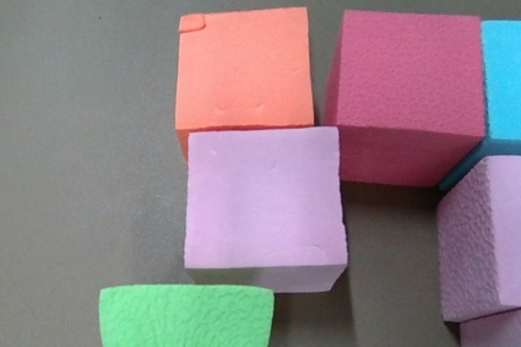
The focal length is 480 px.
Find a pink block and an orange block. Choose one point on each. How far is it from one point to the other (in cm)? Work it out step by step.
Pink block: pixel (264, 202), depth: about 19.0 cm
Orange block: pixel (244, 77), depth: about 20.8 cm
Offset across the image: about 5.6 cm
Depth offset = 20.8 - 19.0 = 1.8 cm
Total distance = sqrt(offset across the image^2 + depth offset^2) = sqrt(5.6^2 + 1.8^2) = 5.9 cm
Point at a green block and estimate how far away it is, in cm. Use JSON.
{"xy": [184, 345], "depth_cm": 15.1}
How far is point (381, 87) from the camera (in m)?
0.202
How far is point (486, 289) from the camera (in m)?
0.184
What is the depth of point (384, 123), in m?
0.197
